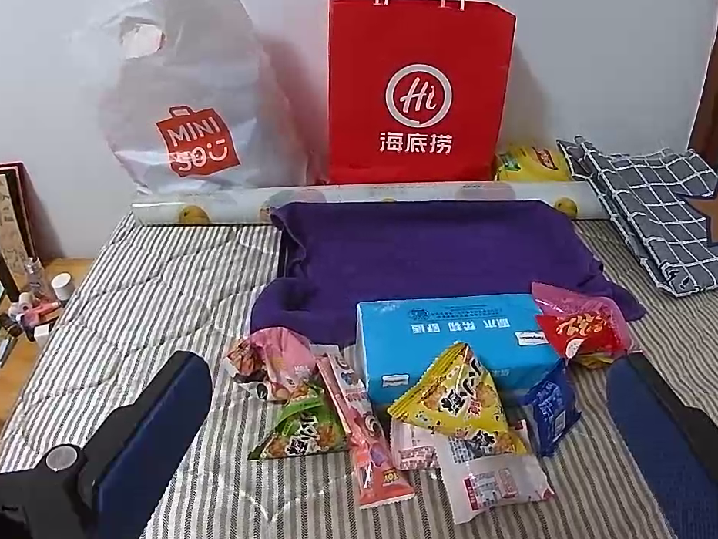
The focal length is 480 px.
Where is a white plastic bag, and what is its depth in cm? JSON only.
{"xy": [193, 110], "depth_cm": 50.6}
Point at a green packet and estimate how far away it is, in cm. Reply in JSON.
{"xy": [309, 427], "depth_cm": 29.0}
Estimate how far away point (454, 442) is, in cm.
29.6
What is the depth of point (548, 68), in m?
0.697
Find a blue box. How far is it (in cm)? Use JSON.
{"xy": [403, 337], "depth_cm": 34.3}
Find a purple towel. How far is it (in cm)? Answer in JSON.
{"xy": [343, 254], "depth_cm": 52.9}
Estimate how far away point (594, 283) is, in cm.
46.5
